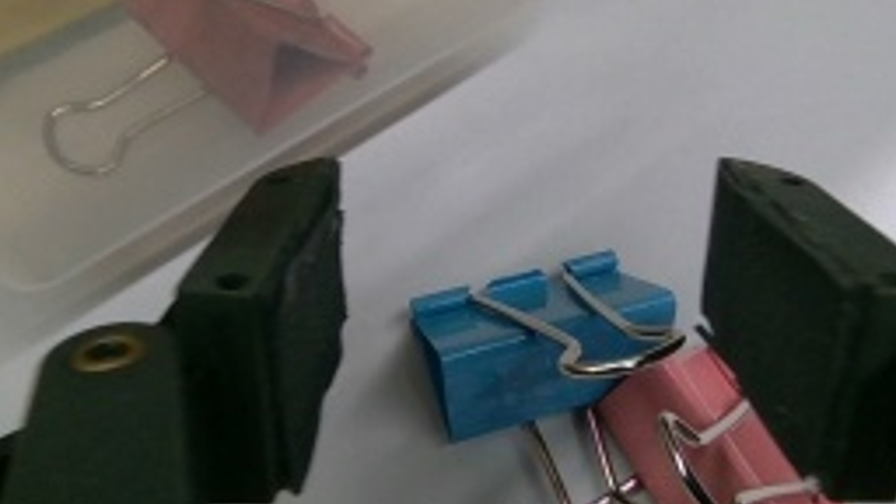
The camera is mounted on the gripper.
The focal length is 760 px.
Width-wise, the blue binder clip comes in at 2.6 cm.
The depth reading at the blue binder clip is 12.7 cm.
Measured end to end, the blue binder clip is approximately 4.3 cm.
